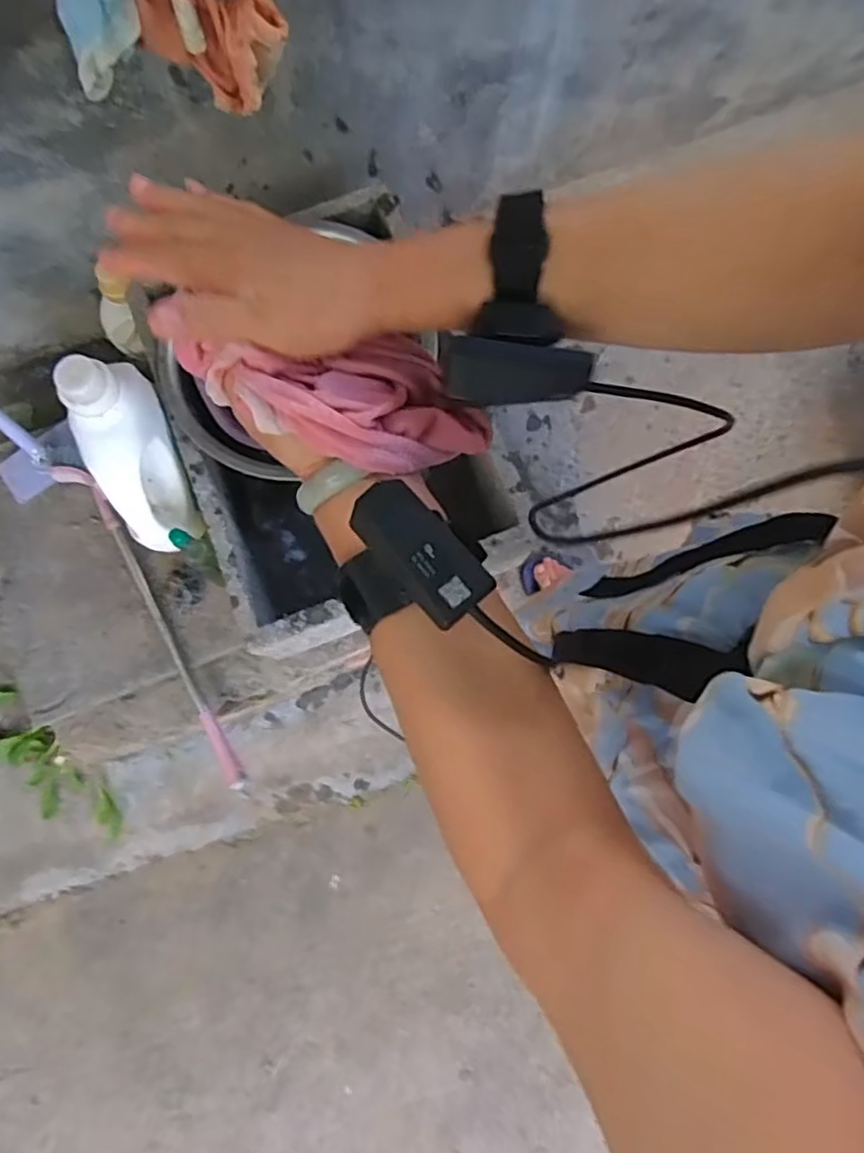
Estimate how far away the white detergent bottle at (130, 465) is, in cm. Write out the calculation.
Opposite edges: (92, 358), (165, 553)
Actual size ≈ 28.6 cm
Size in pixels = √((165 - 92)² + (553 - 358)²) = 208 px
Focal length ≈ 670 px
Distance = focal length × actual size / size in pixels = 670 × 28.6 / 208 = 92.1 cm
